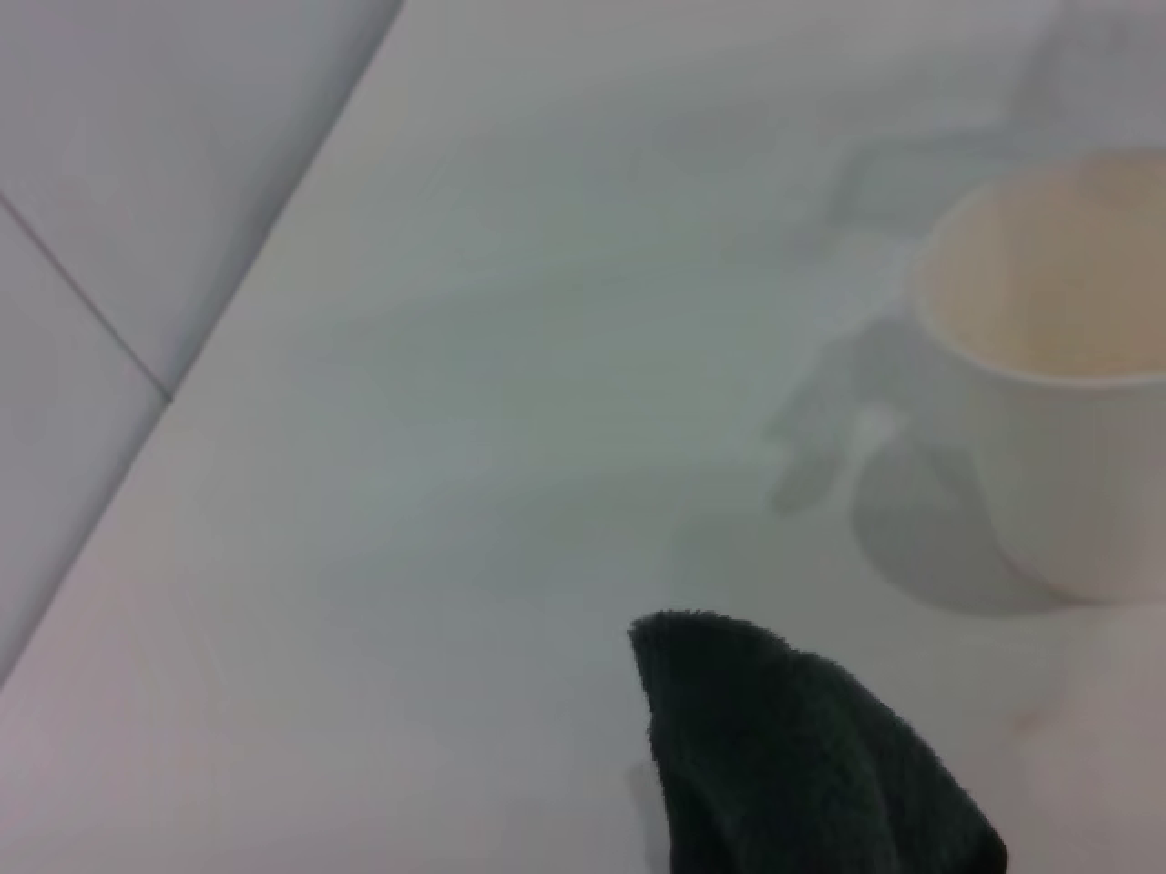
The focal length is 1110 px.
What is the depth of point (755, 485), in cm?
31.9
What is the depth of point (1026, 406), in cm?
20.7
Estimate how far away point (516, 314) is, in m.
0.414
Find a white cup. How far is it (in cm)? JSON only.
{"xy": [1039, 281], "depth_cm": 25.3}
